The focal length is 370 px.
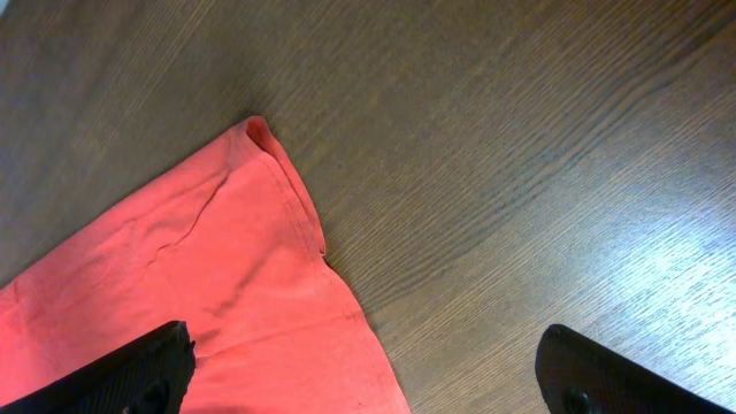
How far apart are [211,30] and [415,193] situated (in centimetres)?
20.2

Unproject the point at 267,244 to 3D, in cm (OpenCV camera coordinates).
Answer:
(-8.1, 3.2, 31.1)

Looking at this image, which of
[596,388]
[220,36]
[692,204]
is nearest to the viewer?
[596,388]

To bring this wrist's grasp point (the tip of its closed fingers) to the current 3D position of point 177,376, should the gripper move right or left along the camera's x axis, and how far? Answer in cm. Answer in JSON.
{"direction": "left", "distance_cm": 4.4}

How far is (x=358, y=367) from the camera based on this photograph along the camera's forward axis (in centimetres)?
31.8

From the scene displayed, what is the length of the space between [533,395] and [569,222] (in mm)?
143

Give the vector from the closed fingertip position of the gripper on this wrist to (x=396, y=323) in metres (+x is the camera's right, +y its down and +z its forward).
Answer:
(0.026, 0.062, 0.210)

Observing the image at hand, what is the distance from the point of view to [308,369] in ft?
1.074

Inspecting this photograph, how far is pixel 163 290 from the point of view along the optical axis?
13.44 inches

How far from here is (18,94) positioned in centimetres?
33.2

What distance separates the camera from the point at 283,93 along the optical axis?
0.286m

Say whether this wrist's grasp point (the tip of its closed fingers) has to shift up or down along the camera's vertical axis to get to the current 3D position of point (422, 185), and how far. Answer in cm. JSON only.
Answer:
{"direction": "up", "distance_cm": 5.0}

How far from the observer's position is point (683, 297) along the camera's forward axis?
26.0cm

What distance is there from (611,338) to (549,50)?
0.213 m

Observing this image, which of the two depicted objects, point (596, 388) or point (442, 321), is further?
point (442, 321)

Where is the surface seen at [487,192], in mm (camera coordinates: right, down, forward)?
(89, -9, 272)

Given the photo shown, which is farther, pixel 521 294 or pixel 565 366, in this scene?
pixel 521 294

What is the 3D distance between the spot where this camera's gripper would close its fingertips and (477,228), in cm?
20.2

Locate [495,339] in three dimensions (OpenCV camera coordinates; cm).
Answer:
(10.2, 10.5, 29.2)

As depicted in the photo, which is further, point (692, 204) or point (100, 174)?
point (100, 174)

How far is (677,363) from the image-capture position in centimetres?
26.9

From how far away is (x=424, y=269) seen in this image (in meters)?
0.291

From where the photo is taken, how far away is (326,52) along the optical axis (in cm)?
27.4

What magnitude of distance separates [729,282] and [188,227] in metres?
0.410

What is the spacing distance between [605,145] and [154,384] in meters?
0.281

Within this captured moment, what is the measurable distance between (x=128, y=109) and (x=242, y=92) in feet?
0.349

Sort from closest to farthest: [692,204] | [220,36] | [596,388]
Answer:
[596,388] → [692,204] → [220,36]
